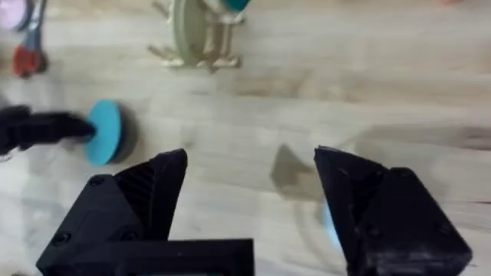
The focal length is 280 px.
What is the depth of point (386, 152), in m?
0.353
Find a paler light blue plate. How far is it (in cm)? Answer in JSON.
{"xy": [104, 115], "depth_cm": 48.2}
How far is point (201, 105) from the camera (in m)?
0.440
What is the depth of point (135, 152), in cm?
47.2
